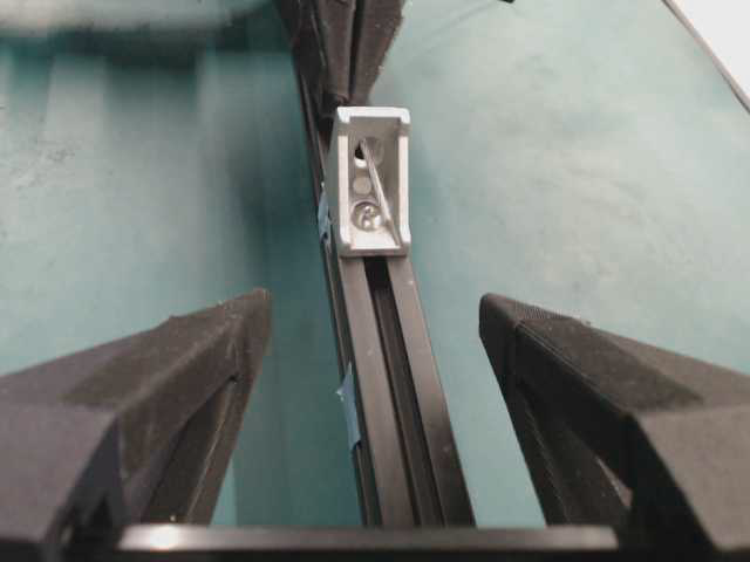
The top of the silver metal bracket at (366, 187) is 6.1 cm above the tabletop.
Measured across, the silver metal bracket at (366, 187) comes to 2.2 cm.
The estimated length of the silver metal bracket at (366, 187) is 3.8 cm.
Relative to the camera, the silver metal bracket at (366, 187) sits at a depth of 20.5 cm.
